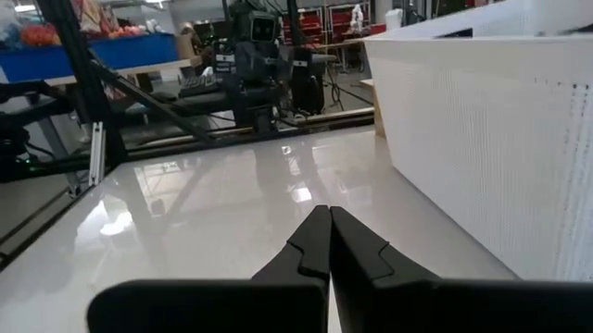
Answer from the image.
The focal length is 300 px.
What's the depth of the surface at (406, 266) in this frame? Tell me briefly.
The camera is 2.5 inches from the surface at (406, 266).
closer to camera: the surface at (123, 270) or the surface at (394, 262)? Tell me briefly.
The closer one is the surface at (394, 262).
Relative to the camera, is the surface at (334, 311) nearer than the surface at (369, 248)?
No
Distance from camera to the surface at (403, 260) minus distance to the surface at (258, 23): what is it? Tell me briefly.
Close to -19.0 inches.
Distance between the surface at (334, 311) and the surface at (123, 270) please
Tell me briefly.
approx 8.9 inches
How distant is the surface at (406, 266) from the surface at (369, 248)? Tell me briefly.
About 0.4 inches.
